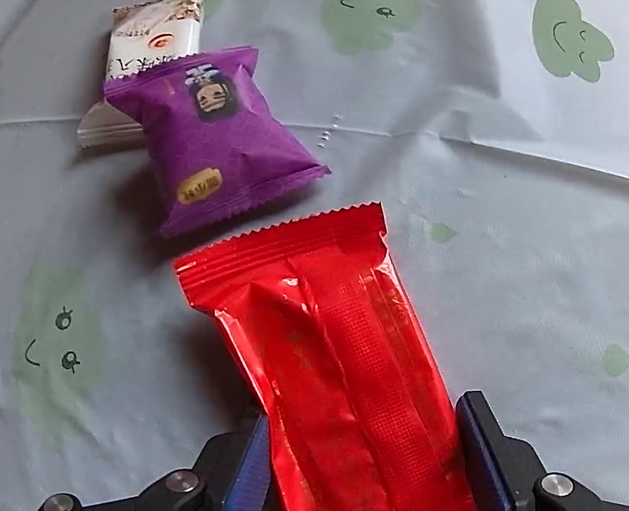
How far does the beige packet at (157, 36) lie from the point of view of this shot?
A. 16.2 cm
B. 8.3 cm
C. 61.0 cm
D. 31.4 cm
A
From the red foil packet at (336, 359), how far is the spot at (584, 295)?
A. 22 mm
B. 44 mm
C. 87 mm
C
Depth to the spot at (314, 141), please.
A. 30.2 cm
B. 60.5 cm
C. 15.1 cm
C
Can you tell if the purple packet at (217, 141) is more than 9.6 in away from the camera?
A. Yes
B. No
B
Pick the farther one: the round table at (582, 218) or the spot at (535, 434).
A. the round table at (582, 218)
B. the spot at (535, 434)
A
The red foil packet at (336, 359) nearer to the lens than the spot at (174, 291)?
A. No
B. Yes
B
